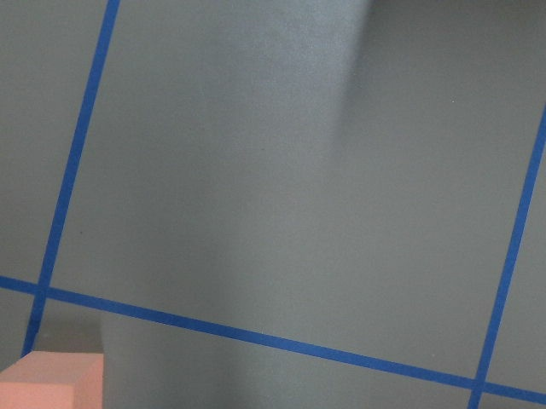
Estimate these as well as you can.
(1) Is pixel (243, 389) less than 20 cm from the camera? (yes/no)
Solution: No
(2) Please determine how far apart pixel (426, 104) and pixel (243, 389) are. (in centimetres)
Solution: Approx. 30 cm
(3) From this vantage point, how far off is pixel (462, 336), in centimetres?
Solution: Approx. 36 cm
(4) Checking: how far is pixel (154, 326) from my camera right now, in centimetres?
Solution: Approx. 35 cm
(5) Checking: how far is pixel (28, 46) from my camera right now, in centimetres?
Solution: Approx. 33 cm
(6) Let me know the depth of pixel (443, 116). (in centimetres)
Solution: Approx. 35 cm
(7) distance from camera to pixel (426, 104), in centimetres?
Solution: Approx. 35 cm
